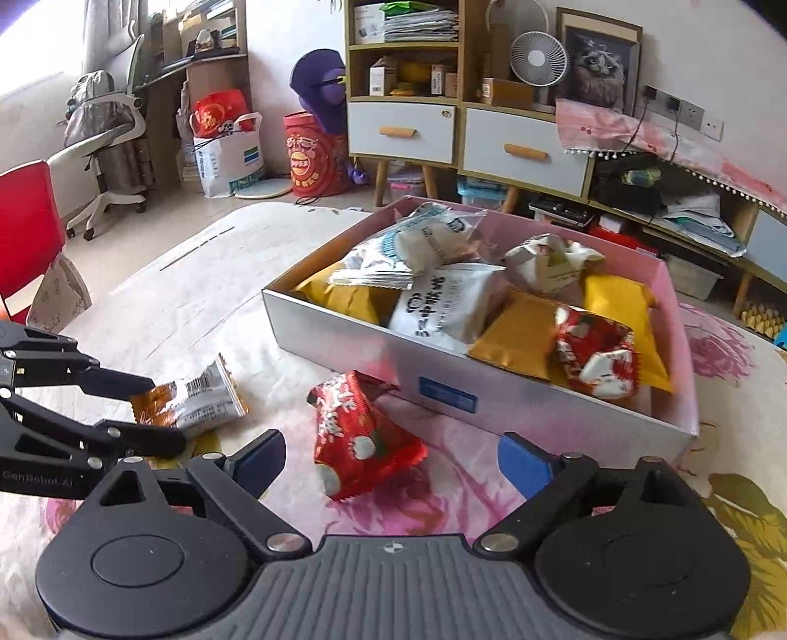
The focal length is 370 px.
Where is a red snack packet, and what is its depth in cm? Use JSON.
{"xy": [362, 436], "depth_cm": 16.0}
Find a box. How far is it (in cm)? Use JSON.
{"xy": [443, 389], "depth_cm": 18.2}
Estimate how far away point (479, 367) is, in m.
0.162
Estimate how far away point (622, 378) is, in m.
0.150
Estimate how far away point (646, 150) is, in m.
0.698
